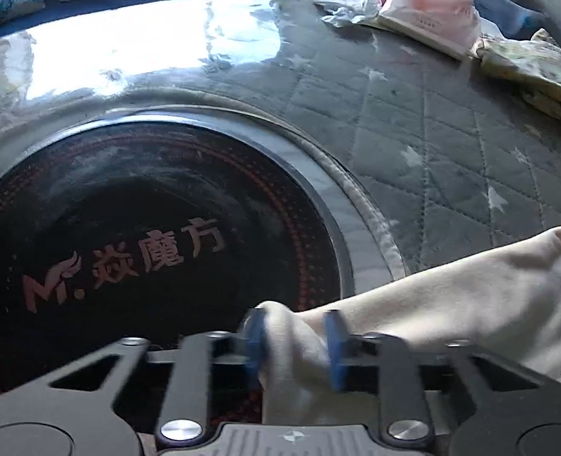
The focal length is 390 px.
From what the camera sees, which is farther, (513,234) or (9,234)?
(513,234)

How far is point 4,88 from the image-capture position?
0.259 m

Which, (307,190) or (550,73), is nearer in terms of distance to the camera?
(307,190)

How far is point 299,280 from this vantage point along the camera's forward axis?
0.199 metres

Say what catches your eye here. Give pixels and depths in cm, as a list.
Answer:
- round black hotplate (136, 265): 18.9 cm
- cream garment (503, 301): 17.7 cm
- quilted table (451, 128): 30.8 cm

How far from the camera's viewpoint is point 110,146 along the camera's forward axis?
0.777ft

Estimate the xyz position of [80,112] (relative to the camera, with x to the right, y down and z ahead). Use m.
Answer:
(-0.149, -0.085, 0.252)

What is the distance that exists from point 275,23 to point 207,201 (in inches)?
10.44

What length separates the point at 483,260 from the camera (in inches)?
7.27

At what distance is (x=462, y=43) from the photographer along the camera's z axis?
390mm

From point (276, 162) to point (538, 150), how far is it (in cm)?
27.2

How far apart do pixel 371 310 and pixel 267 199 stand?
96mm

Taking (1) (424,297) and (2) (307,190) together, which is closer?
(1) (424,297)

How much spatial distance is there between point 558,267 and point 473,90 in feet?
0.814

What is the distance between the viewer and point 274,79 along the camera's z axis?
307 millimetres

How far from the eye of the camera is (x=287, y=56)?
0.335 m

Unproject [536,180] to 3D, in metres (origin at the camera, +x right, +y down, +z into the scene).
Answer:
(0.223, -0.041, 0.285)

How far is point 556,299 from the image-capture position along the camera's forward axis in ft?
0.627
